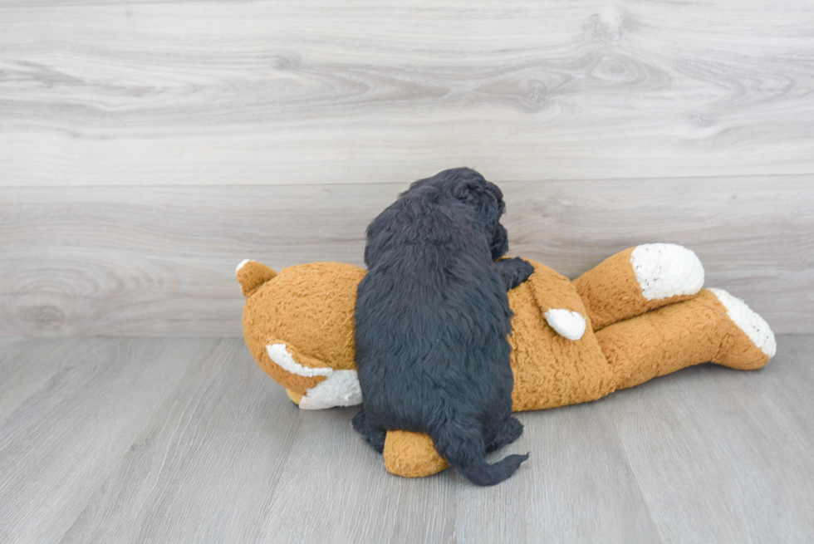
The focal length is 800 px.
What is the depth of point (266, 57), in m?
0.95
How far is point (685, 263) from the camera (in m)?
0.87
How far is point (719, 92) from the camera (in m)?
0.91
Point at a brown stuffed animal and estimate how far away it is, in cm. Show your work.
Position in the image: (544, 339)
Edges: (249, 343), (768, 326)
Size in the image = sqrt((768 - 249)^2 + (343 - 326)^2) = 519 px
Actual size: about 55.0 cm
Depth = focal length * actual size / size in the image = 800 * 55.0 / 519 = 84.8 cm
